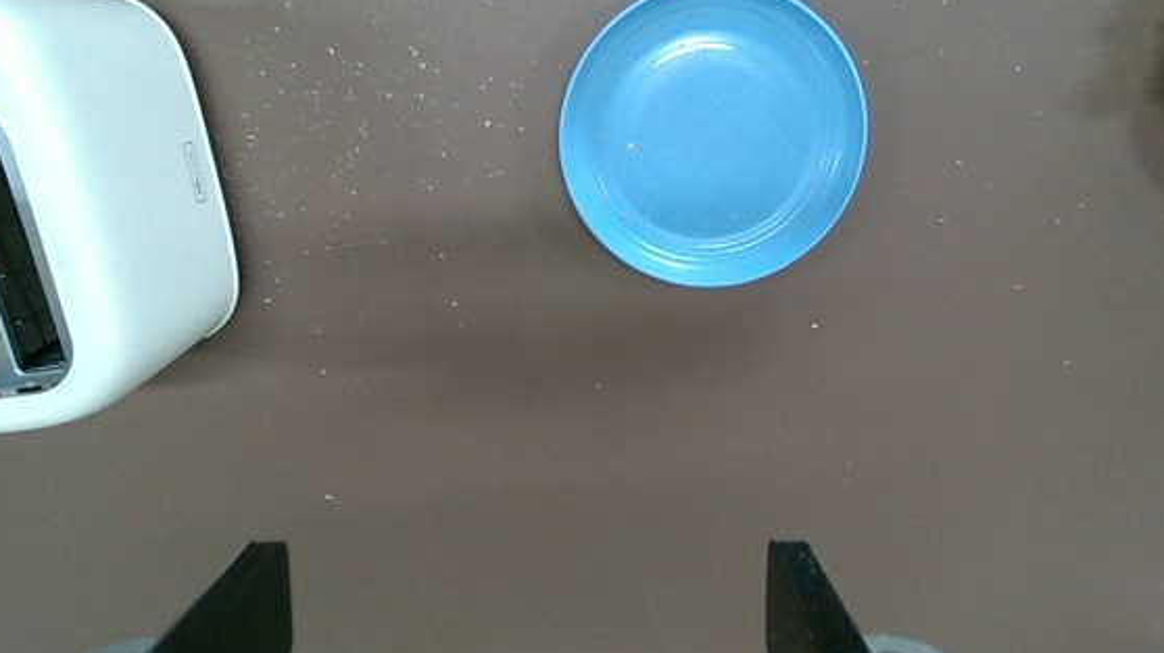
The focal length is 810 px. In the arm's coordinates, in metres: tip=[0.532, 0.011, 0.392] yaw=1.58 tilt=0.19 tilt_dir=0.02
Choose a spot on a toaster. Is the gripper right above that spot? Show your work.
Toaster: pixel (59, 140)
Where the gripper would land: (564, 184)
Error right in the image ≈ -0.236 m
Error up in the image ≈ 0.057 m
Image right, in the arm's axes = (cos(yaw), sin(yaw)) = (cos(1.58), sin(1.58)) = (-0.009, 1.000)
Image up, in the arm's axes = (-sin(yaw), cos(yaw)) = (-1.000, -0.009)
Move = error right × image right + error up × image up = -0.236 × (-0.009, 1.000) + 0.057 × (-1.000, -0.009) = (-0.055, -0.237) m
Goal = tip + move = (0.532, 0.011) + (-0.055, -0.237) = (0.477, -0.226) m
Distance to move = √((-0.055)² + (-0.237)²) = 0.243 m
Lined up (within 0.02 m)? 0.243 ≥ 0.02, so no
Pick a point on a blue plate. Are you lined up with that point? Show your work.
Blue plate: pixel (712, 109)
Where the gripper would land: (564, 184)
Error right in the image ≈ 0.098 m
Error up in the image ≈ 0.048 m
Image right, in the arm's axes = (cos(yaw), sin(yaw)) = (cos(1.58), sin(1.58)) = (-0.009, 1.000)
Image up, in the arm's axes = (-sin(yaw), cos(yaw)) = (-1.000, -0.009)
Move = error right × image right + error up × image up = 0.098 × (-0.009, 1.000) + 0.048 × (-1.000, -0.009) = (-0.049, 0.098) m
Goal = tip + move = (0.532, 0.011) + (-0.049, 0.098) = (0.483, 0.109) m
Distance to move = √((-0.049)² + 0.098²) = 0.110 m
Lined up (within 0.02 m)? 0.110 ≥ 0.02, so no
